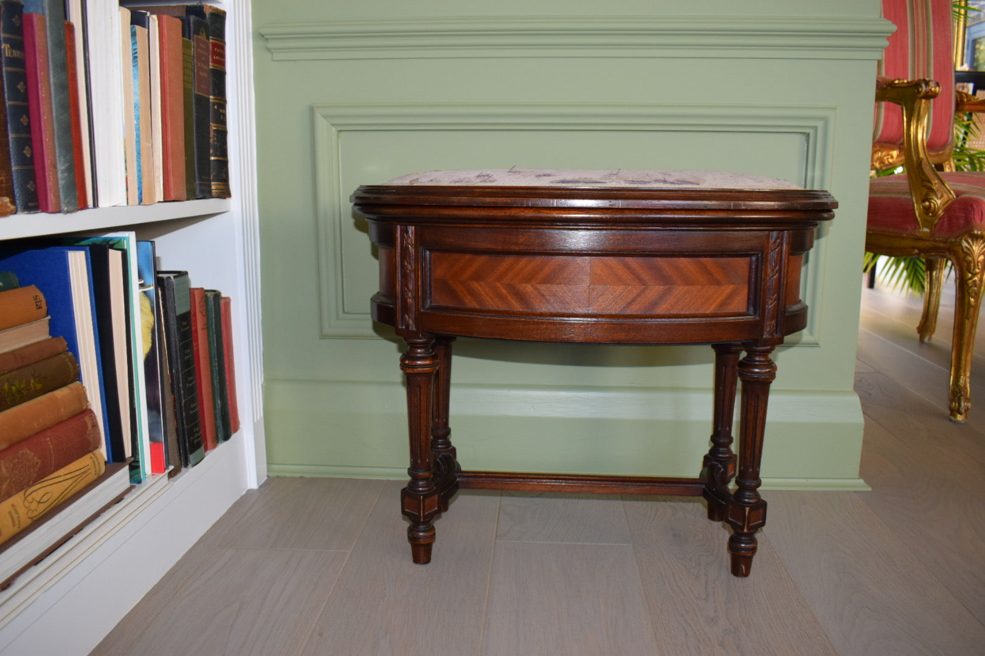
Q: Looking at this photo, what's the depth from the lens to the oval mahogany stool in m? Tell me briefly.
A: 1.29 metres from the camera.
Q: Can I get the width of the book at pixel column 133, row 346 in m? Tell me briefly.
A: It measures about 0.02 metres.
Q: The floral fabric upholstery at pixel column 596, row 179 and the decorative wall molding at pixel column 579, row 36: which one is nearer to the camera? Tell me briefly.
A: The closer one is the floral fabric upholstery.
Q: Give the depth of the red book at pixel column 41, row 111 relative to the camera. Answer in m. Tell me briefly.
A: It's 1.22 metres away.
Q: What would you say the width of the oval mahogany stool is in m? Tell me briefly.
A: Around 0.51 metres across.
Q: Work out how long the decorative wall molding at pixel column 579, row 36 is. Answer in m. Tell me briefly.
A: 0.96 metres.
